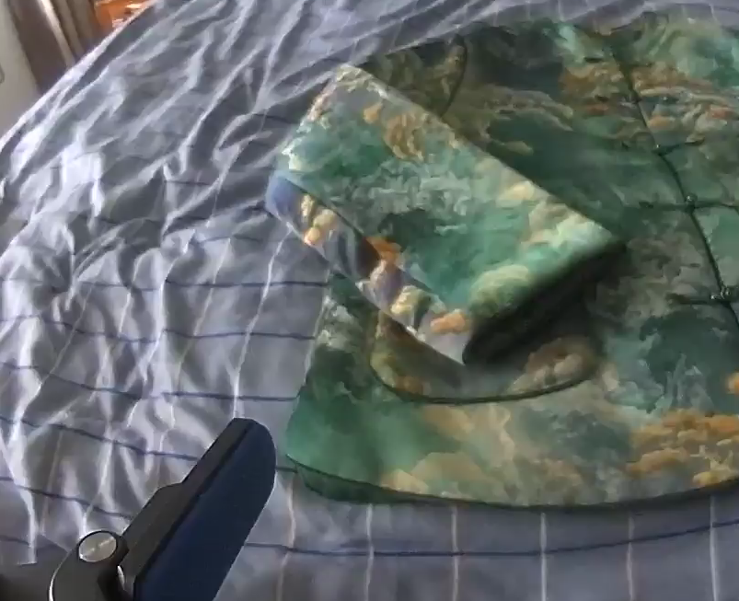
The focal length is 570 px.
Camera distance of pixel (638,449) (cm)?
Roughly 27.2 cm.
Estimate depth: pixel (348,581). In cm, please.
Roughly 29.4 cm from the viewpoint.
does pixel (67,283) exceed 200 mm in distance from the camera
Yes
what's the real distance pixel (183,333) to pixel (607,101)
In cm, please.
It comes to 44.8 cm.
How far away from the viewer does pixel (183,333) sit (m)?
Maybe 0.421 m.
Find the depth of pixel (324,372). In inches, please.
Maybe 13.3 in.
